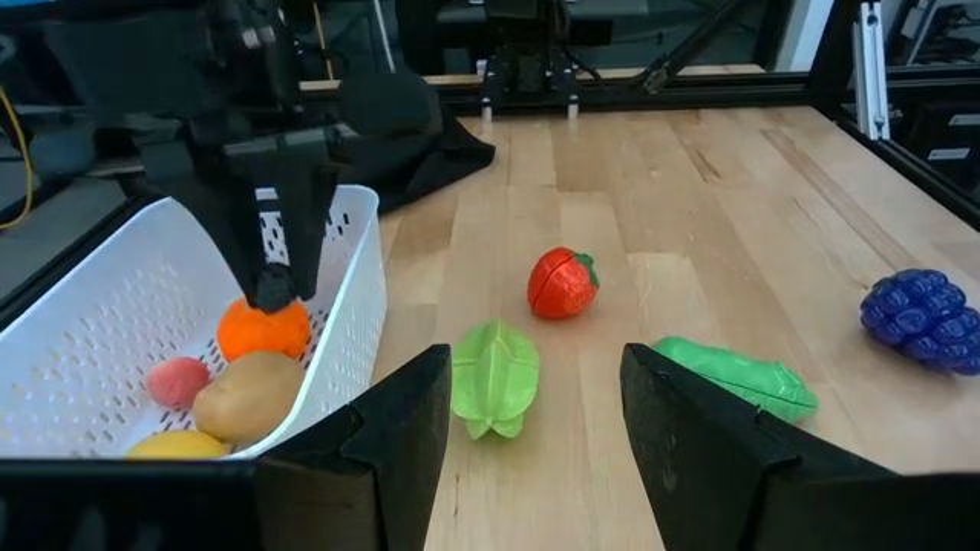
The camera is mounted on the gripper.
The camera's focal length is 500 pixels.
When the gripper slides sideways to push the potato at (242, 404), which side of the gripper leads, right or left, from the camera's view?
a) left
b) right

a

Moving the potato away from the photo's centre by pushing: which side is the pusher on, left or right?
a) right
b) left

a

